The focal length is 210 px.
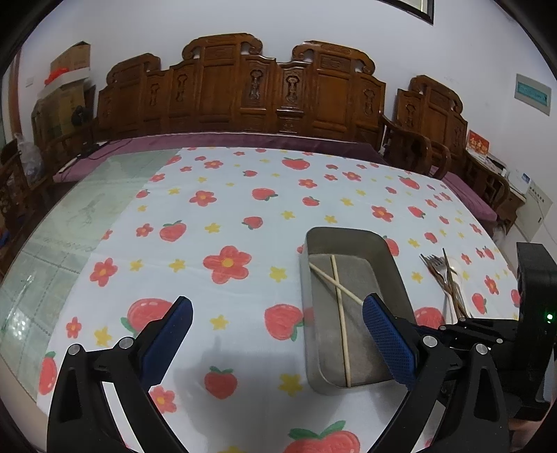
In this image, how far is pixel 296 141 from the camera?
3.518 feet

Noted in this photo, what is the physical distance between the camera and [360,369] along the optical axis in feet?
0.645

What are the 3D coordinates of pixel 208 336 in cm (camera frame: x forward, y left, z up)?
(21.9, 8.0, -11.4)

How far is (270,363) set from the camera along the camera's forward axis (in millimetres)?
203

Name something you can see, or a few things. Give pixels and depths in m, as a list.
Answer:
- grey metal tray [348,232]: 0.297 m

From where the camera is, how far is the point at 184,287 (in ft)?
0.863

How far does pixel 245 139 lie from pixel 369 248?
0.953 meters

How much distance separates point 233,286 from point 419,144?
950 mm

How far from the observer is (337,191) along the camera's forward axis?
0.483 meters

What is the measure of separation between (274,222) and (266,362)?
23.8 cm

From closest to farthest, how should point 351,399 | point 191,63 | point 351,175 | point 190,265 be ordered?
point 351,399 → point 190,265 → point 351,175 → point 191,63

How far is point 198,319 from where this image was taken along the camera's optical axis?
9.15 inches

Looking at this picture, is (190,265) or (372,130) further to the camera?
(372,130)

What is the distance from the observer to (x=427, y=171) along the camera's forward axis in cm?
72.3

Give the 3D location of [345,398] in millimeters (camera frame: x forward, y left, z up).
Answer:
(174, -73, -173)

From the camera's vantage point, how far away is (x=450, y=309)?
0.256 metres

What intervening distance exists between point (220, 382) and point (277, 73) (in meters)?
1.398

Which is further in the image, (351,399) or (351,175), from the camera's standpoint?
(351,175)
